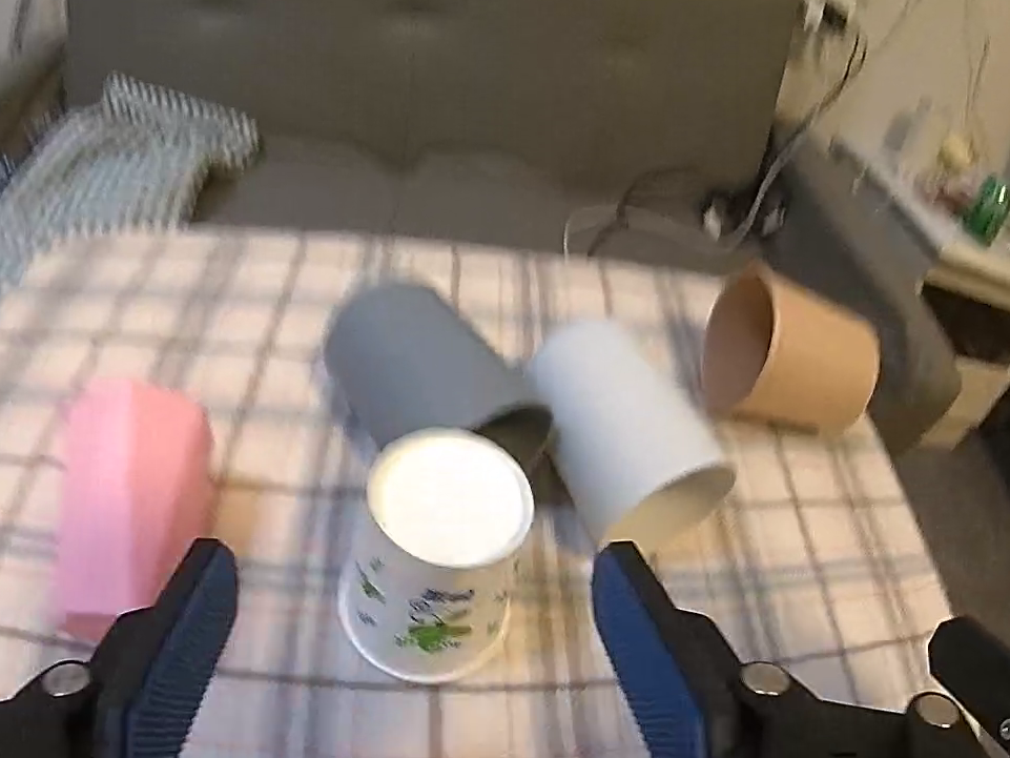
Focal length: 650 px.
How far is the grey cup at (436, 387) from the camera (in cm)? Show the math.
Real size ≈ 6.3 cm
Edges: (380, 446), (483, 339)
Size in the image = √((483 - 380)² + (446 - 339)²) = 149 px
Depth = focal length · real size / size in the image = 650 · 6.3 / 149 = 27.5 cm
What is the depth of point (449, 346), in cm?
27.1
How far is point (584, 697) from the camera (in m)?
0.232
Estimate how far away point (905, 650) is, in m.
0.243
